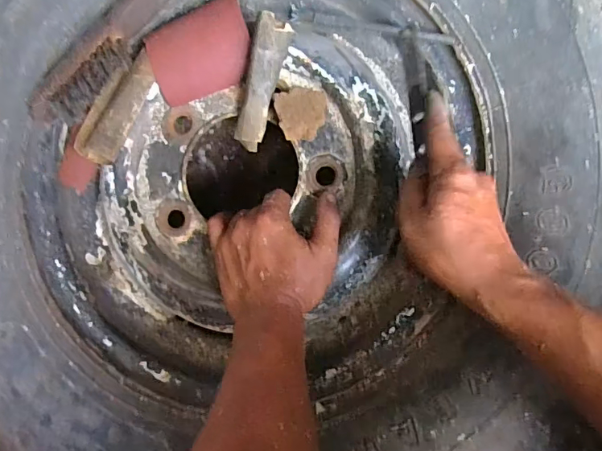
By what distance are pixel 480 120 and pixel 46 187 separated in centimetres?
42.0

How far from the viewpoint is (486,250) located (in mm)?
336

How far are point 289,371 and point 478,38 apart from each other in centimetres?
31.3

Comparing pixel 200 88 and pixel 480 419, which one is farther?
pixel 200 88

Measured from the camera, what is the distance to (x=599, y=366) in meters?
0.284

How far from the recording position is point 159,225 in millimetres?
490

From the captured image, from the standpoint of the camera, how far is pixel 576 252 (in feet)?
1.274

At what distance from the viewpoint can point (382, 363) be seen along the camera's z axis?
0.432 m

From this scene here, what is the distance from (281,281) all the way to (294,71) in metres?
0.206

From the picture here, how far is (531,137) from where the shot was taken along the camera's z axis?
408mm

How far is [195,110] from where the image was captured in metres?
0.489

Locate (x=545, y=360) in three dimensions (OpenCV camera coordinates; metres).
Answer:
(0.152, 0.084, 0.312)

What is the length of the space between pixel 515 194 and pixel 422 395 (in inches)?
7.20

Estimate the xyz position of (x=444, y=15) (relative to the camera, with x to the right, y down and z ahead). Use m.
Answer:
(0.123, -0.181, 0.430)

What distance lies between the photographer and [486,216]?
0.345 m

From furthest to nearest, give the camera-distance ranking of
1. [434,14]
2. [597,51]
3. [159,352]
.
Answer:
[159,352] > [434,14] > [597,51]

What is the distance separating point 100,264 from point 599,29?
501mm

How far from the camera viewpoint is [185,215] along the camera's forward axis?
1.593ft

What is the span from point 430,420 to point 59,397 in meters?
0.327

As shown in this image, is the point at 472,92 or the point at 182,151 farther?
the point at 182,151

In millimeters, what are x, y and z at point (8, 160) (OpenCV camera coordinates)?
(-288, -64, 476)

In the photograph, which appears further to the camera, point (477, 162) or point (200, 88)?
point (200, 88)

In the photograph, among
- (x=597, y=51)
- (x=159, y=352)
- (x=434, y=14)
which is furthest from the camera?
(x=159, y=352)
